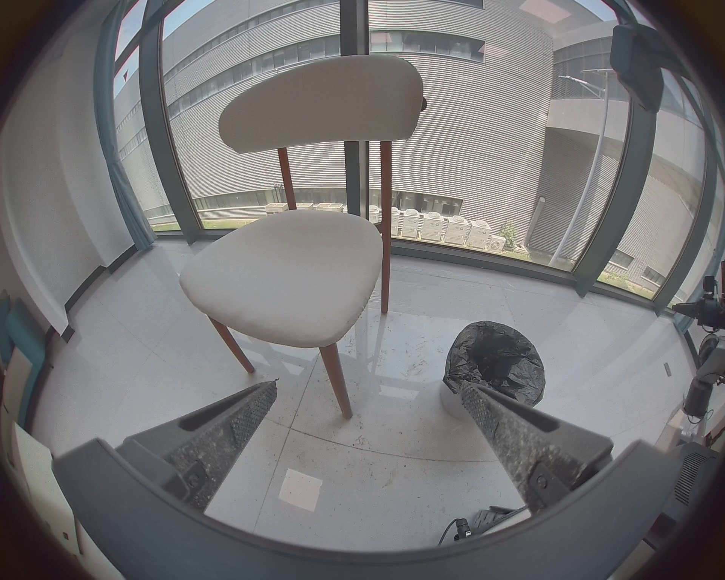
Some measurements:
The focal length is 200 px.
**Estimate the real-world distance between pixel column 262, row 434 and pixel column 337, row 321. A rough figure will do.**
51 centimetres

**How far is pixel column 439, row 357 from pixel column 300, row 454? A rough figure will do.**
54 centimetres

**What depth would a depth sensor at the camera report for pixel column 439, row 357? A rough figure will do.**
65 centimetres

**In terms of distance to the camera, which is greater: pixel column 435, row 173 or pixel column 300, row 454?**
pixel column 435, row 173

